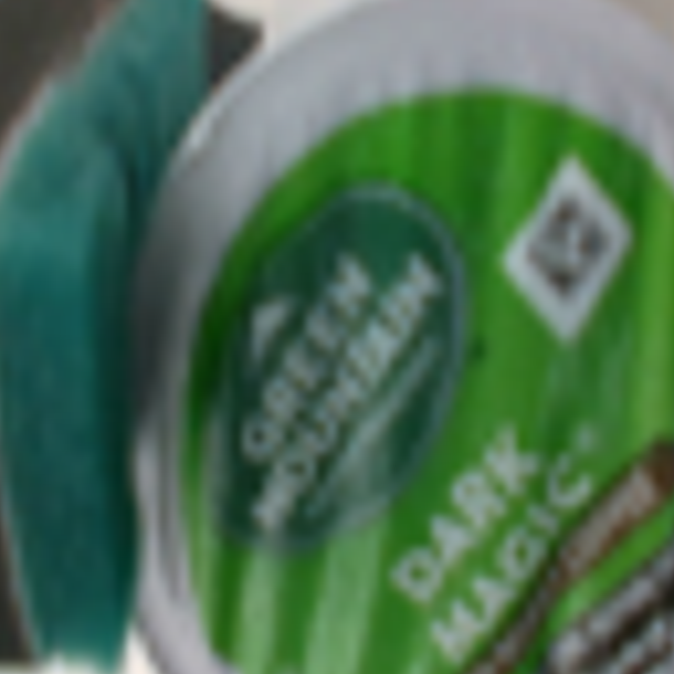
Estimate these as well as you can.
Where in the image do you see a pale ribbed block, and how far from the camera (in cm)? Can't see any pale ribbed block
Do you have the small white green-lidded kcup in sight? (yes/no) Yes
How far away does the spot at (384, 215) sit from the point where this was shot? 11.8 cm
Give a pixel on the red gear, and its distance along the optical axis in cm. No red gear in this image
